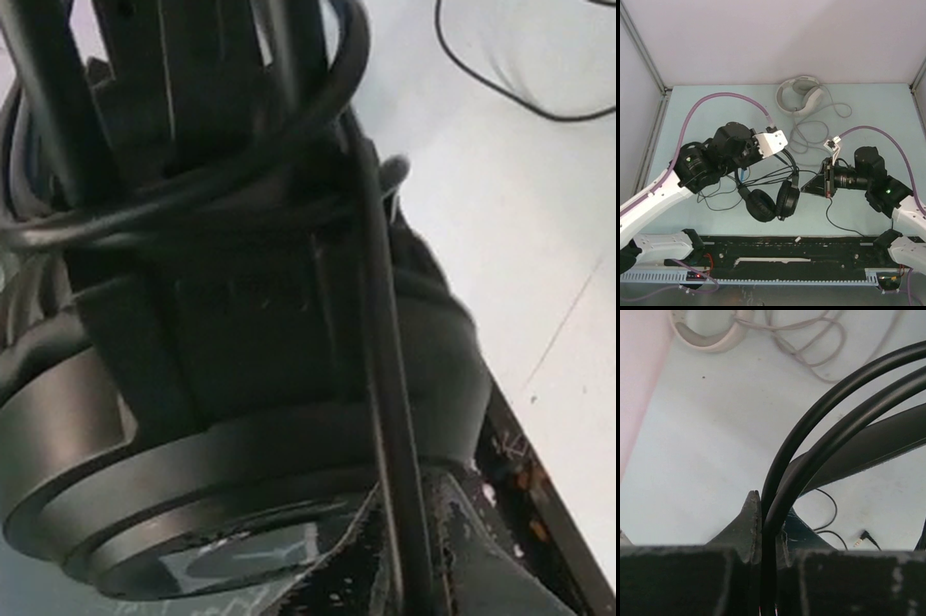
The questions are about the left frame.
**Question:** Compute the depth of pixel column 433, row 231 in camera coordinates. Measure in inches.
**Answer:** Pixel column 433, row 231 is at a depth of 18 in.

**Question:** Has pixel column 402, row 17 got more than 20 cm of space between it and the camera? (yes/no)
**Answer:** yes

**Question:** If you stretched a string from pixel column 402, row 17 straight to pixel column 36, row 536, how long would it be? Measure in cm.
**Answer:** The vector from pixel column 402, row 17 to pixel column 36, row 536 has a length of 43 cm.

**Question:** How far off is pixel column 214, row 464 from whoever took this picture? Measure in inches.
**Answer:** Pixel column 214, row 464 is at a depth of 6 in.

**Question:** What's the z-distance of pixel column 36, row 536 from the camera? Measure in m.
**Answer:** Seen from the camera, pixel column 36, row 536 lies at a depth of 0.18 m.

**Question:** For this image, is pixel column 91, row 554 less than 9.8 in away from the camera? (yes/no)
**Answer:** yes

